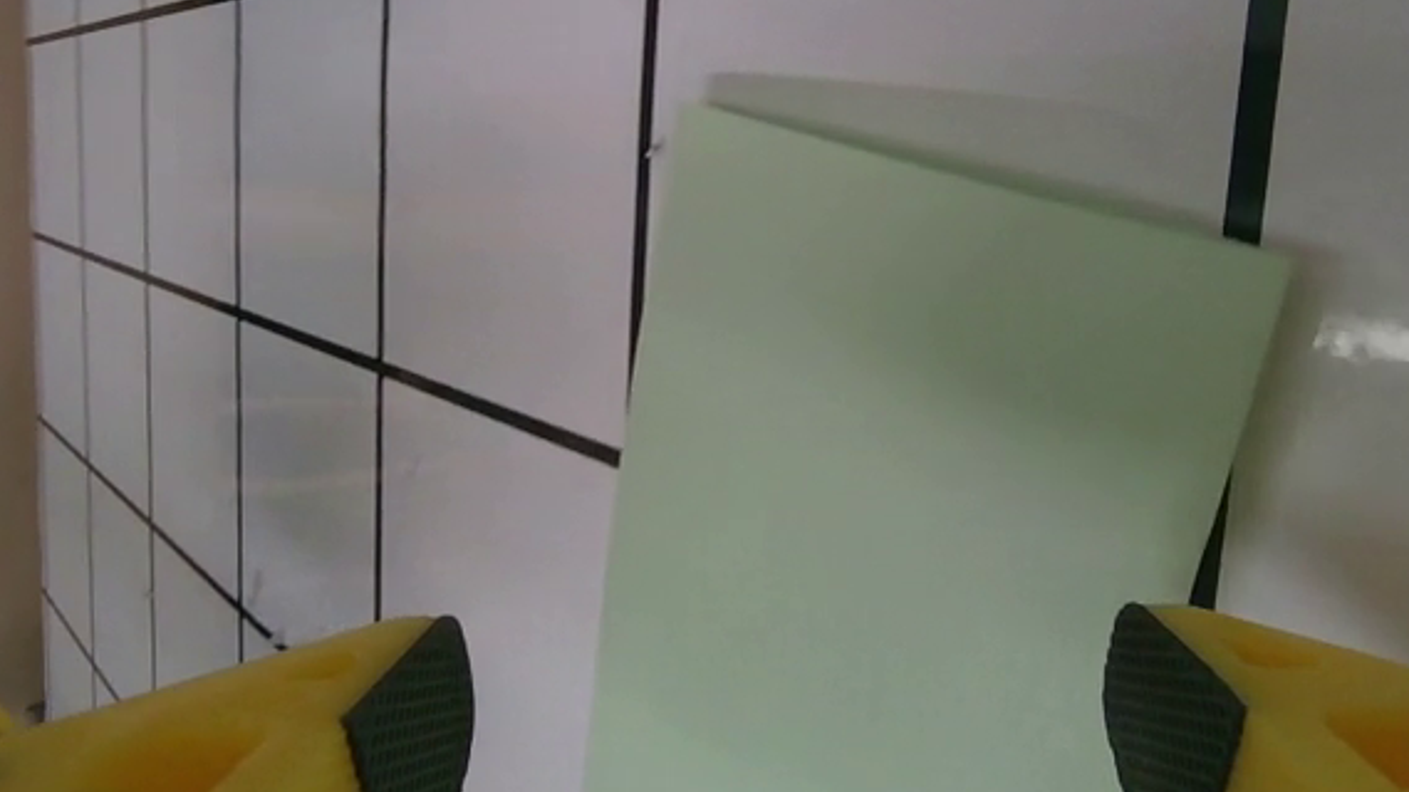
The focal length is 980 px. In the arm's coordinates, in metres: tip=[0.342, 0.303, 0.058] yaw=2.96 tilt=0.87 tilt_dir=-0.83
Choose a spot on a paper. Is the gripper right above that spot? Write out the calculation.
Paper: at (919, 516)
Spot straight below the gripper: (1022, 572)
Error right in the picture ~ -0.015 m
Error up in the picture ~ 0.005 m
Picture right, in the arm's axes = (cos(yaw), sin(yaw)) = (cos(2.96), sin(2.96)) = (-0.984, 0.181)
Picture up, in the arm's axes = (-sin(yaw), cos(yaw)) = (-0.181, -0.984)
Move = error right * picture right + error up * picture up = -0.015 * (-0.984, 0.181) + 0.005 * (-0.181, -0.984) = (0.014, -0.008) m
Target = tip + move = (0.342, 0.303) + (0.014, -0.008) = (0.356, 0.295) m
Distance to move = sqrt(0.014**2 + (-0.008)**2) = 0.016 m
Lined up (within 0.02 m)? 0.016 < 0.02, so yes
